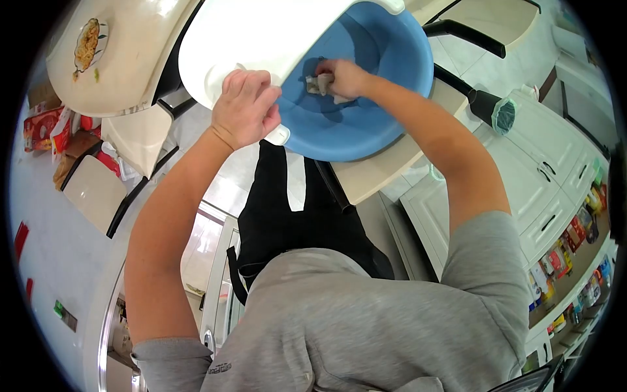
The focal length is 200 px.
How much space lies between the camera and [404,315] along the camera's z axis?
0.504 feet

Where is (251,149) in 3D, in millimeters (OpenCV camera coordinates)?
(-384, -255, 1107)

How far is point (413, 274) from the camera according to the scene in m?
0.795

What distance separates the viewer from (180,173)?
224 mm

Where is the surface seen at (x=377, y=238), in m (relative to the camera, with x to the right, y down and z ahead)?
(0.298, 0.226, 0.953)

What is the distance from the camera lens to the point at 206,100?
0.278 metres

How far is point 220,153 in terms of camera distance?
0.936 feet

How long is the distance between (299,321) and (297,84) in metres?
0.457

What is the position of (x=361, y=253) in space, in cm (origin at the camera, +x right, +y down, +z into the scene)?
(10.3, 14.2, 44.8)

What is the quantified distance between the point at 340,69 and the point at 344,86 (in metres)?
0.037

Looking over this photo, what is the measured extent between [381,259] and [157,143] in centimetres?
90.1

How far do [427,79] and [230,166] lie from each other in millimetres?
1213

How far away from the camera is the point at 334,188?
18.29 inches

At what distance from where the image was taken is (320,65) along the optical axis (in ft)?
1.222

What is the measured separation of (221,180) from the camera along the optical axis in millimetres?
1253

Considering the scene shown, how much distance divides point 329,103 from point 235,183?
1.021m

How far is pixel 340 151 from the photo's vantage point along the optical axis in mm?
383

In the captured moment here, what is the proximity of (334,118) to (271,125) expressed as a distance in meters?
0.208
